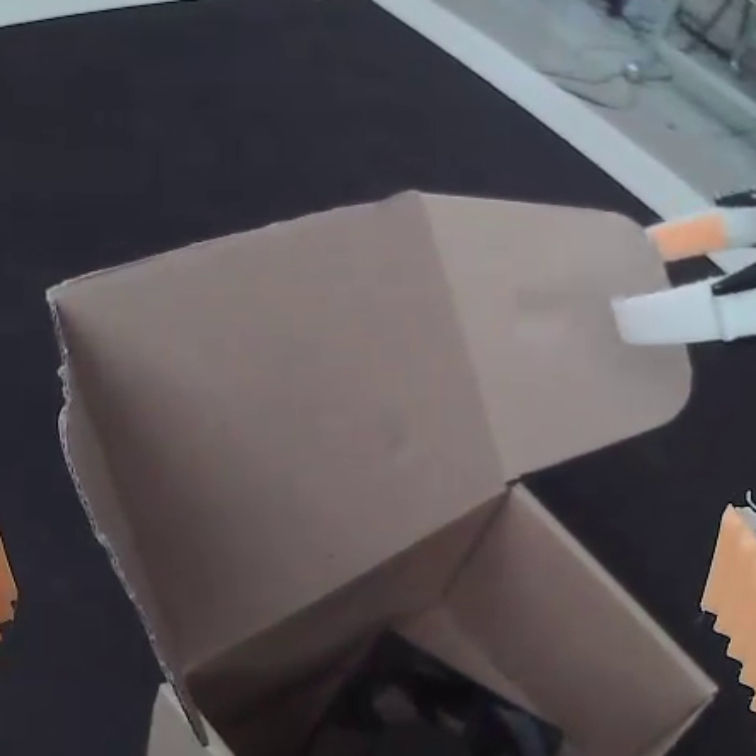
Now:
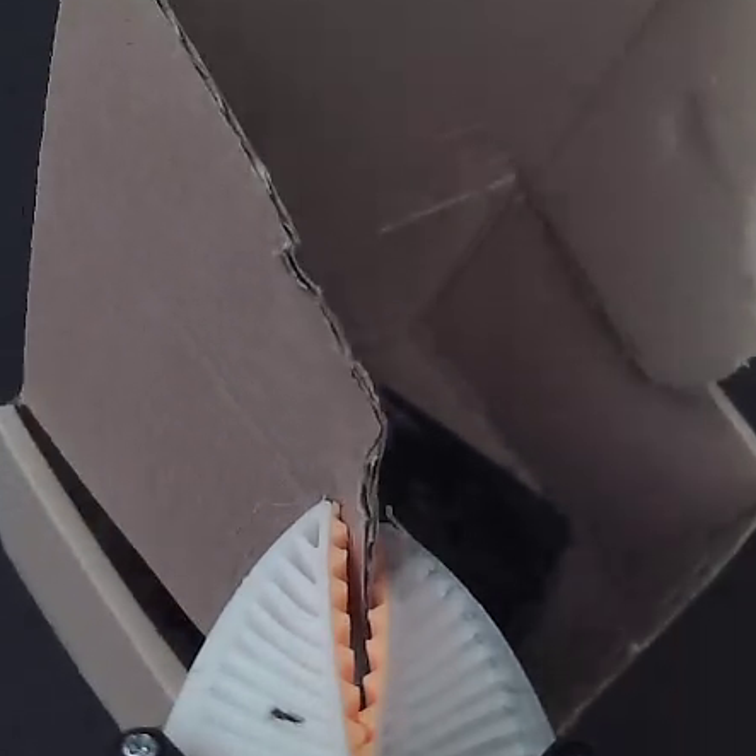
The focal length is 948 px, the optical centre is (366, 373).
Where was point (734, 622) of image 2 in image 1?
out of view
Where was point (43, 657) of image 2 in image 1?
out of view
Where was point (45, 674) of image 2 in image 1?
out of view
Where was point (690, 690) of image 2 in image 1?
out of view
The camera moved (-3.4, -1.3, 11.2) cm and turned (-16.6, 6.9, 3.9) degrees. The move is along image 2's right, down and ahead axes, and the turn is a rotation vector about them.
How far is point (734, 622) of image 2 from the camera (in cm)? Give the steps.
Same point in image 1: out of view, so can't triangulate
Depth ~ 33.3 cm
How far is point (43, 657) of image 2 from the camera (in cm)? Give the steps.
Same point in image 1: out of view, so can't triangulate
Depth ~ 24.7 cm
